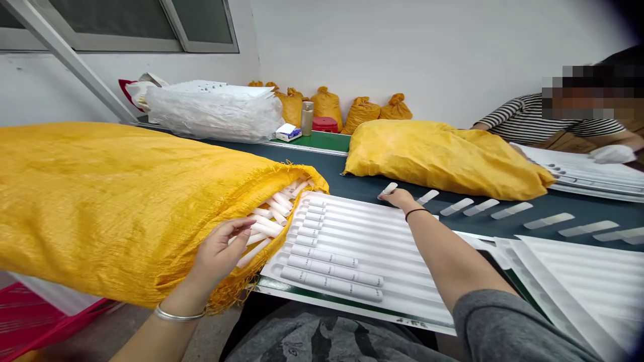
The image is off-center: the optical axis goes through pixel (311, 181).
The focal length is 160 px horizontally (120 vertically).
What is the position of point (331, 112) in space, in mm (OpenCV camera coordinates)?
(247, -1145, 1966)

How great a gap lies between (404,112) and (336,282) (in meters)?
2.505

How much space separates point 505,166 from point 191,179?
3.313 feet

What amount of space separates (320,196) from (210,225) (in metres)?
0.301

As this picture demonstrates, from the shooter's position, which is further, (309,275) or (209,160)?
(209,160)

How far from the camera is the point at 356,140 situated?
673 millimetres

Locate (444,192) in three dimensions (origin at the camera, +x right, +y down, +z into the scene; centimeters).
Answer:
(54.6, 5.8, 65.0)

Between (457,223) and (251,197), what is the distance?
652 mm

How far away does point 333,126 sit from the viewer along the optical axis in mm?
1690

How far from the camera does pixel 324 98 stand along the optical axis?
187.1 centimetres

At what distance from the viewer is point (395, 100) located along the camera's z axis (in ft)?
6.348

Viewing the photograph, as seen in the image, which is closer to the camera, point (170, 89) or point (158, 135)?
point (158, 135)

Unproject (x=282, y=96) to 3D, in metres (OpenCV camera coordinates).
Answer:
(-0.313, -1.208, 1.680)

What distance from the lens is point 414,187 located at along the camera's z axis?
2.162 ft

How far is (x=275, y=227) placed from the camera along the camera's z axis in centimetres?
39.7

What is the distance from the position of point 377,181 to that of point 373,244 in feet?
1.141

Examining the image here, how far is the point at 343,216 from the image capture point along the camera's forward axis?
1.517ft

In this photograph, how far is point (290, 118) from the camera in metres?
1.766

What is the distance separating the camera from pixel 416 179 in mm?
595

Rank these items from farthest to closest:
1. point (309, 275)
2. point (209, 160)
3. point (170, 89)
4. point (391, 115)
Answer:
point (391, 115)
point (170, 89)
point (209, 160)
point (309, 275)

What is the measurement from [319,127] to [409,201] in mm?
1452

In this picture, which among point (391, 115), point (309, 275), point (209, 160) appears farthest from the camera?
point (391, 115)
